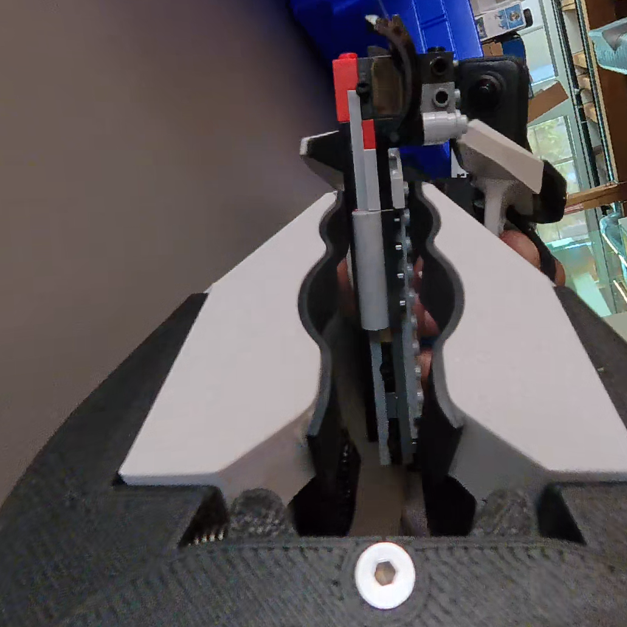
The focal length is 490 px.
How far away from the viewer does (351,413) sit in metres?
0.232

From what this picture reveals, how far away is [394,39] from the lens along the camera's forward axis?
10.9 cm

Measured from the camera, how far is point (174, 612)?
0.181ft

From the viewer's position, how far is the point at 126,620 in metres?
0.055

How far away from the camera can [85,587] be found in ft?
0.204

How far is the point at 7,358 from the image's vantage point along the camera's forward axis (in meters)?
0.099

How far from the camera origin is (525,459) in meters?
0.065

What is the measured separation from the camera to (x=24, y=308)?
0.339 feet
